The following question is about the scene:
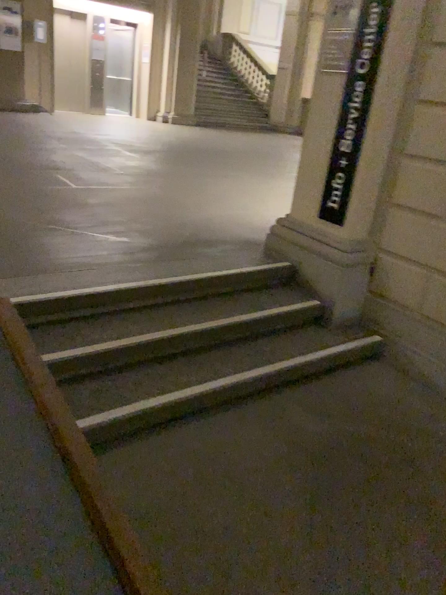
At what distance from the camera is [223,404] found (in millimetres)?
2408

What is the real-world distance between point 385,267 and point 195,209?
1886 mm

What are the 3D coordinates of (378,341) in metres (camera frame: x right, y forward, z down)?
(0.96, 3.02, 0.31)

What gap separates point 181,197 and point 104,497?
3.58 metres

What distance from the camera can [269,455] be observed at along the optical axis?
2121mm

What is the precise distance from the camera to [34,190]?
169 inches

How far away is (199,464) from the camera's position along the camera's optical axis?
2023 millimetres

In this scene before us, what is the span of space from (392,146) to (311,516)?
203 cm

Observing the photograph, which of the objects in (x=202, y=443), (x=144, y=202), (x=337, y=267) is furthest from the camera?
(x=144, y=202)

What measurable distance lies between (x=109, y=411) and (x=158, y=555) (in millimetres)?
617

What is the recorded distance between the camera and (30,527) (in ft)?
4.24

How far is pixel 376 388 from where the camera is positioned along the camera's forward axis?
107 inches

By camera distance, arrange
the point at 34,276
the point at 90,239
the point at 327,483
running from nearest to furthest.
1. the point at 327,483
2. the point at 34,276
3. the point at 90,239

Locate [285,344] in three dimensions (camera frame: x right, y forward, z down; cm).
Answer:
(36, 280, 30)

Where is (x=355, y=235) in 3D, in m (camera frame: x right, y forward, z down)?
(0.80, 2.97, -0.34)

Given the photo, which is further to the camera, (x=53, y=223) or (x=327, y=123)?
(x=53, y=223)

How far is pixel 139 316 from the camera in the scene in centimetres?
258

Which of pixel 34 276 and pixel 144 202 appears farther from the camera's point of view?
pixel 144 202

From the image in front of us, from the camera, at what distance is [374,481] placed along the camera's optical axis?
2.05 meters

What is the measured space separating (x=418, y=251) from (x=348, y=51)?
1.20 metres

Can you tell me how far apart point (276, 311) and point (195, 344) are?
1.76 ft

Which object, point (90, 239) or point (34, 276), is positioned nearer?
point (34, 276)

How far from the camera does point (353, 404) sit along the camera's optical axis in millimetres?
2559
